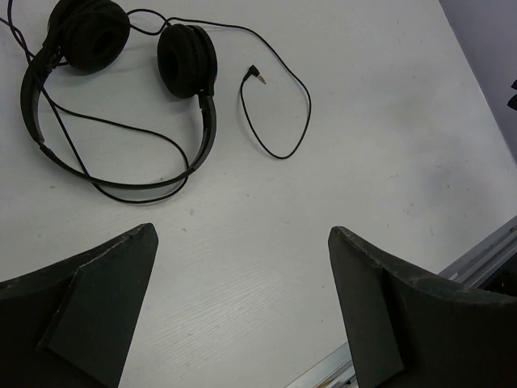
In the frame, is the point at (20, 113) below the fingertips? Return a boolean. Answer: False
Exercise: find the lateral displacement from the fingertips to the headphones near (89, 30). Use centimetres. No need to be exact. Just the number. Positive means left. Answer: +13
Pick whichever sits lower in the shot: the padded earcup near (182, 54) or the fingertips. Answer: The fingertips
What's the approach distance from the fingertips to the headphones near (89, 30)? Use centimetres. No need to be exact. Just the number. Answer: 19
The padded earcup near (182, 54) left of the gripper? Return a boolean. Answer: True
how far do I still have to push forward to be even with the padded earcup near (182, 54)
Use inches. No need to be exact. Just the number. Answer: 8
